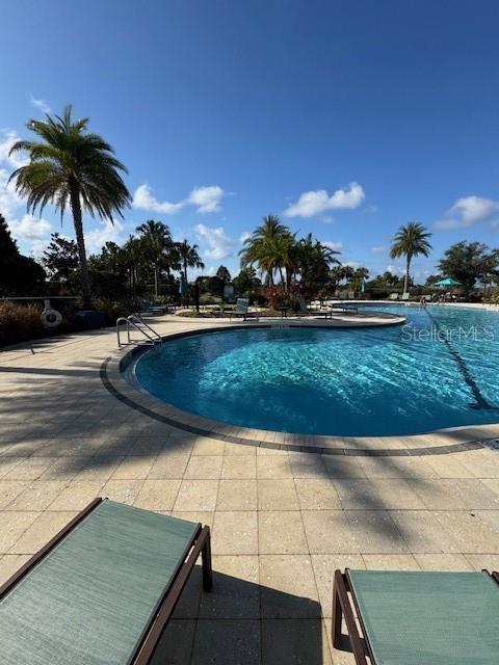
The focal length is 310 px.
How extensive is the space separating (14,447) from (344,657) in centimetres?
436

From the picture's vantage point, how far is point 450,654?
131cm

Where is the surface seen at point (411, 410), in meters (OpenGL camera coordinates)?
(3.60, -1.75, -6.80)

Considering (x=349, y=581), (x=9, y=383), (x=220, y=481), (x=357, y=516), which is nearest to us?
(x=349, y=581)

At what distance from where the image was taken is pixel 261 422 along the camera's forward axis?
6.38 metres

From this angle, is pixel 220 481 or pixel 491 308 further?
pixel 491 308

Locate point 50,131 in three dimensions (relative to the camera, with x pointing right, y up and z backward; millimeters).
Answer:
(-9187, 9283, -14102)

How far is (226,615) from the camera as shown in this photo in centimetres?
194

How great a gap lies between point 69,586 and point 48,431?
3498mm

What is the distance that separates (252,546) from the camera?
2.46 m

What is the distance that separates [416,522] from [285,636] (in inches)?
60.4

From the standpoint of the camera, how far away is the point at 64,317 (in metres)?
14.1

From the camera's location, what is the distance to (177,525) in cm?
206

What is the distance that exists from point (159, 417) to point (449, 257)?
55677 millimetres

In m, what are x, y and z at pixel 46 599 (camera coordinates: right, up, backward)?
(-1.02, -1.34, -1.54)

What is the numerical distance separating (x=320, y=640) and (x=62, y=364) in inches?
335

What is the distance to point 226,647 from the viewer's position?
177 cm

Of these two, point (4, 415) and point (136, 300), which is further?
point (136, 300)

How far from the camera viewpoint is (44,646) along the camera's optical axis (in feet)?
4.39

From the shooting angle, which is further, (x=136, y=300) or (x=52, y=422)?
(x=136, y=300)

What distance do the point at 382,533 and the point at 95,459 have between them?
10.6 ft

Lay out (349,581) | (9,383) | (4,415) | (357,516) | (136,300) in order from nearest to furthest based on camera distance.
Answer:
(349,581), (357,516), (4,415), (9,383), (136,300)

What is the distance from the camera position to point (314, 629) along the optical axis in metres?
1.86
